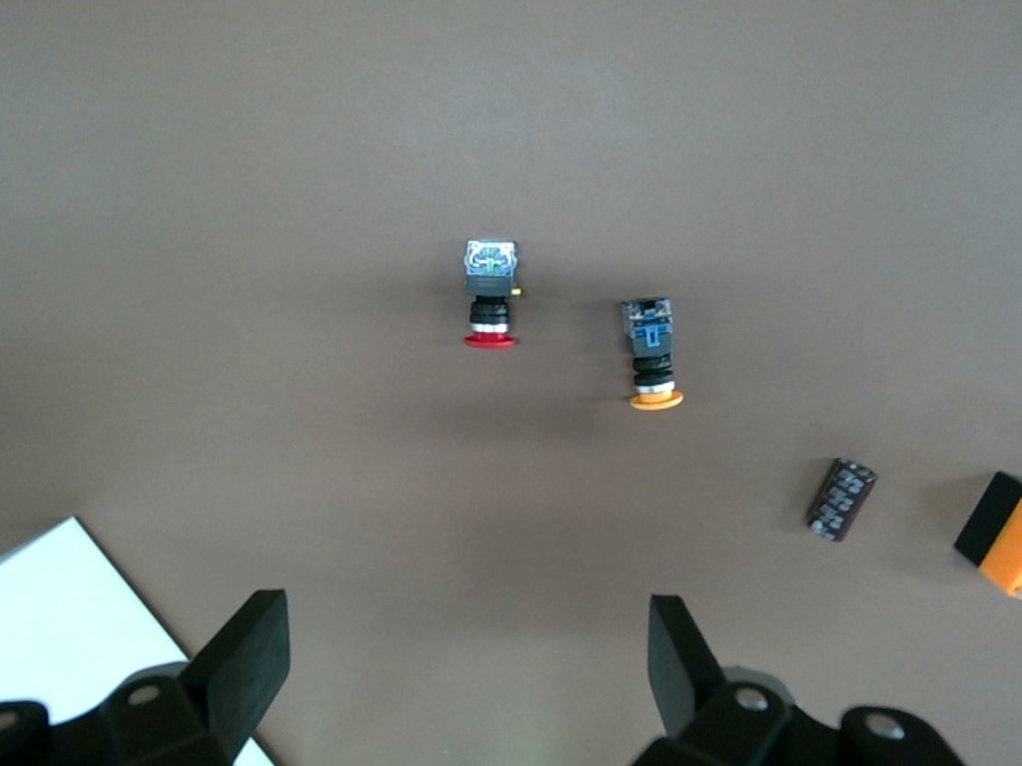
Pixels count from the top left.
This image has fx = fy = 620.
Question: Check the length of the small dark cylinder. Use meters. Tell me briefly.
Answer: Maybe 0.066 m.

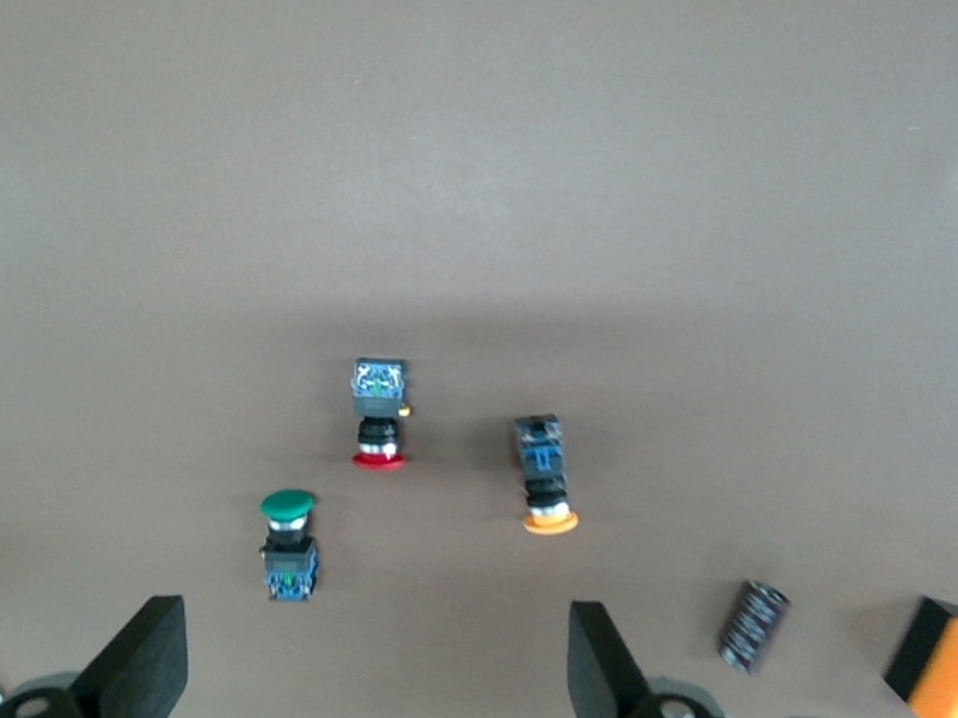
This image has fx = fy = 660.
Question: Check the length of the small black cylinder. Use meters. Tell me briefly.
Answer: Maybe 0.066 m.

